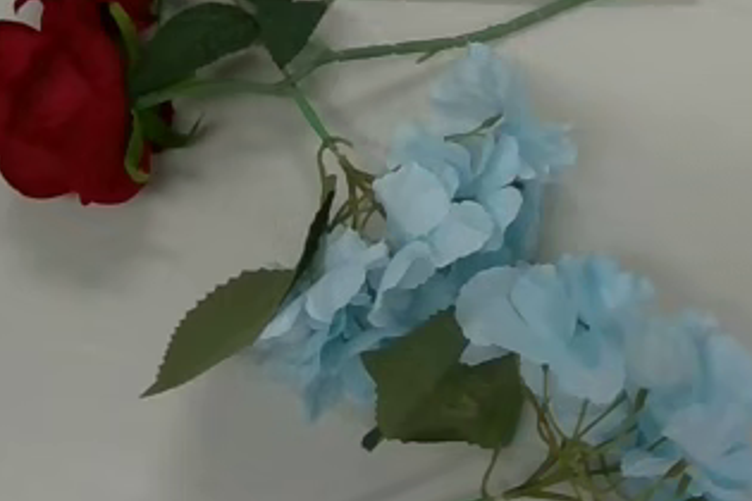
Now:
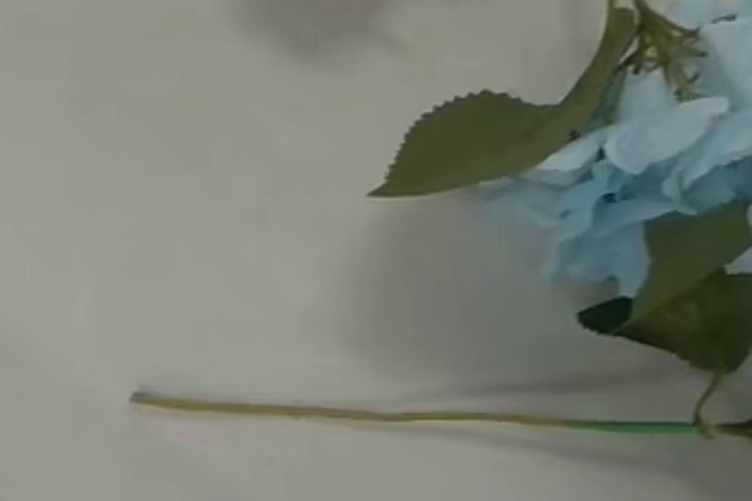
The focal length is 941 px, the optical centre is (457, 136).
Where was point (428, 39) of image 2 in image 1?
[192, 239]
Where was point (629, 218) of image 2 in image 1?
[350, 353]
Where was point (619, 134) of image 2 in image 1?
[314, 292]
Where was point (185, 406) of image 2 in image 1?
out of view
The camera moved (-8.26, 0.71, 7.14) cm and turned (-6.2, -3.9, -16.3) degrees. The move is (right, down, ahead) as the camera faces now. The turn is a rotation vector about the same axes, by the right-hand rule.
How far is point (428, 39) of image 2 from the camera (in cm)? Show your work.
In image 1: (192, 239)
Lens distortion: small
With the camera's turn undone = (192, 239) rotated by (6.2, 3.9, 16.3) degrees = (256, 69)
Disparity in x = 256 - 428 = -172 px
Pixels from centre = 256 - 457 = -201 px
Depth = (focal length × move right - pixels from centre × move ahead) / disparity = (941 × (-8.26) - (-201) × 7.14) / (-172) = (-7772.66 - (-1435.14)) / (-172) = -6337.52 / (-172) = 36.8 cm
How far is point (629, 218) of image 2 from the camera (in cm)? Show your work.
In image 1: (350, 353)
Lens distortion: small
With the camera's turn undone = (350, 353) rotated by (6.2, 3.9, 16.3) degrees = (374, 219)
Disparity in x = 374 - 629 = -255 px
Pixels from centre = 374 - 457 = -83 px
Depth = (focal length × move right - pixels from centre × move ahead) / disparity = (941 × (-8.26) - (-83) × 7.14) / (-255) = (-7772.66 - (-592.62)) / (-255) = -7180.04 / (-255) = 28.2 cm
